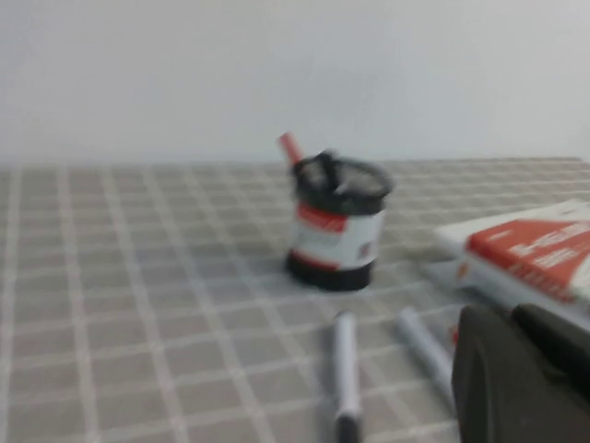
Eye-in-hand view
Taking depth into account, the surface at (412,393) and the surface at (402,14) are 56.9 centimetres apart.
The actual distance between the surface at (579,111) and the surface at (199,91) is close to 67.0 centimetres.
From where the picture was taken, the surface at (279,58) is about 73.7 centimetres away.
